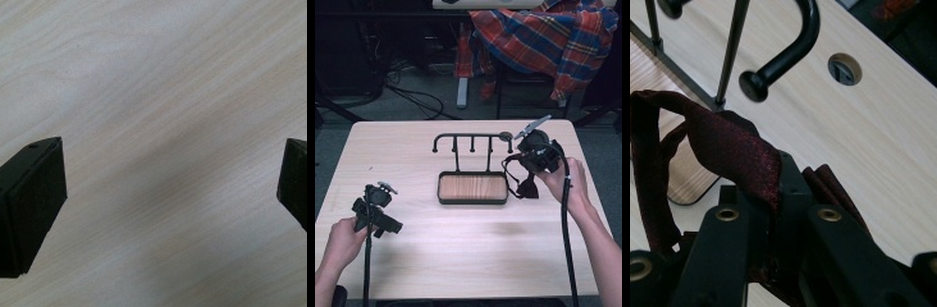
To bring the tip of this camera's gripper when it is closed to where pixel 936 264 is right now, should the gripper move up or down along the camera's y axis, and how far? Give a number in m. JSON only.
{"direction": "down", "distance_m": 0.017}

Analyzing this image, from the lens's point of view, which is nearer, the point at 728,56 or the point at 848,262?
the point at 848,262

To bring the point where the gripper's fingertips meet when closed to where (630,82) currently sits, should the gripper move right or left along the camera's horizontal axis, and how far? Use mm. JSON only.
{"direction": "left", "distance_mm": 149}

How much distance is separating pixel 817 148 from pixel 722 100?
0.124 meters

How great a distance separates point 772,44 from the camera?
358mm

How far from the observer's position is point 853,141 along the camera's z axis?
1.160ft

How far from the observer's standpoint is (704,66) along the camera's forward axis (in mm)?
313

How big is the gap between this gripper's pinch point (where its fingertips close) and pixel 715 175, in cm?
17.4

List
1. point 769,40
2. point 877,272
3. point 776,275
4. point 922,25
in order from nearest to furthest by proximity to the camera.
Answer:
point 877,272
point 776,275
point 769,40
point 922,25

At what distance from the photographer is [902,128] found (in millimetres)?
387

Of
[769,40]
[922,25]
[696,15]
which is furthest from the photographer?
[922,25]

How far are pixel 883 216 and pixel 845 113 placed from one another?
0.130 metres

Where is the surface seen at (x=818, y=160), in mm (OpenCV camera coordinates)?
(38, 8, 328)

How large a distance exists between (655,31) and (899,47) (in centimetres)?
134.8

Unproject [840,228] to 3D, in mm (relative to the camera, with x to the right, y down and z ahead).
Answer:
(13, 18, 69)

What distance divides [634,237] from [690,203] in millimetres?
59

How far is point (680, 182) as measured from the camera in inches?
10.23

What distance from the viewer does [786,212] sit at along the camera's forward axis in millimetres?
80

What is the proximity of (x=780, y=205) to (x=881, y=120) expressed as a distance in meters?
0.327

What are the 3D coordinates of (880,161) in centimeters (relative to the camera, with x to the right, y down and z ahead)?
(11.4, 1.0, 35.8)

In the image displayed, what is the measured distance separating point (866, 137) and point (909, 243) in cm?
12.9

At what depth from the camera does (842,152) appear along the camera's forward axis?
343 mm

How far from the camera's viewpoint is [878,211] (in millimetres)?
335

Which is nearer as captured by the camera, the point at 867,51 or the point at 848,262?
the point at 848,262

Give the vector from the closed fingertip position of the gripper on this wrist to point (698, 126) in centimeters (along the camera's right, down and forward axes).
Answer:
(-1.9, -1.6, -1.9)

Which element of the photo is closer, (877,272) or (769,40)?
(877,272)

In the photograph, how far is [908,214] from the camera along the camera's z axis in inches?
13.71
